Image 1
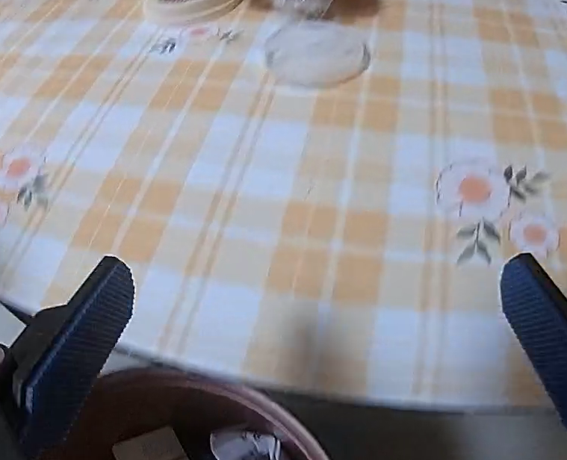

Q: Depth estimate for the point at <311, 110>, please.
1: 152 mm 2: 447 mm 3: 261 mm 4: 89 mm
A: 3: 261 mm
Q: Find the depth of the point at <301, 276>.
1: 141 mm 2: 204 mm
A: 2: 204 mm
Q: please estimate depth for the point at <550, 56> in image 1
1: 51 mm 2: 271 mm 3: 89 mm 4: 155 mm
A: 2: 271 mm
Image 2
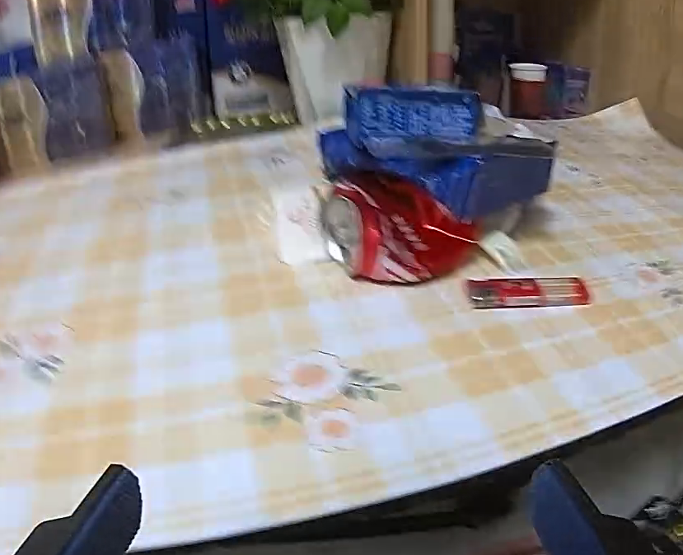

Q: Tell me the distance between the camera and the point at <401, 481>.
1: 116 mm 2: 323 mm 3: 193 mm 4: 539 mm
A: 3: 193 mm
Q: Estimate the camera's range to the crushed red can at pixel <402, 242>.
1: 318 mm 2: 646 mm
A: 1: 318 mm
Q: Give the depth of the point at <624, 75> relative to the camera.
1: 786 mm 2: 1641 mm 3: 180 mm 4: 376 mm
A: 1: 786 mm
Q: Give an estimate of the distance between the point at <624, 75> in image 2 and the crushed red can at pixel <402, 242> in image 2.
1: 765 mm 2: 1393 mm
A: 1: 765 mm
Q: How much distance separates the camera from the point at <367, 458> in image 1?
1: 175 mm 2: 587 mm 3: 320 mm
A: 2: 587 mm
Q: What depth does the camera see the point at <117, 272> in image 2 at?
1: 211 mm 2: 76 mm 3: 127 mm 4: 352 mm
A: 4: 352 mm
